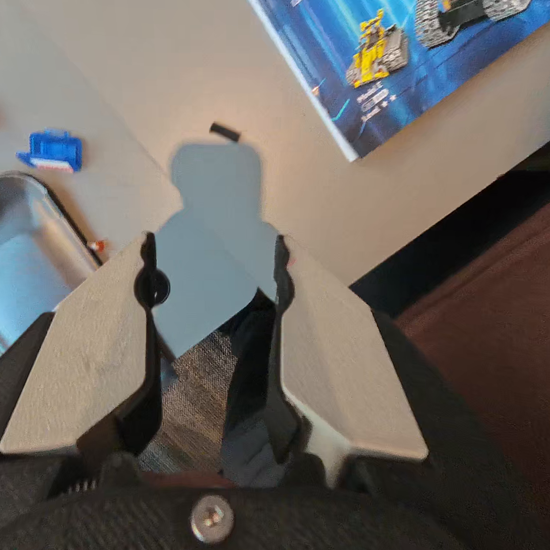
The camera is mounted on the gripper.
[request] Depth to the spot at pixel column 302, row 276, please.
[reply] ~10.9 centimeters
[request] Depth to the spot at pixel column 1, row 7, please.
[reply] ~20.5 centimeters
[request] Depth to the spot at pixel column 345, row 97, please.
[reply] ~18.2 centimeters
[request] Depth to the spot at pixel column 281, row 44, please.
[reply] ~17.1 centimeters
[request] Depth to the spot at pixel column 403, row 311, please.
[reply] ~24.7 centimeters
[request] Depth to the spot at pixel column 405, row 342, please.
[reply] ~9.0 centimeters
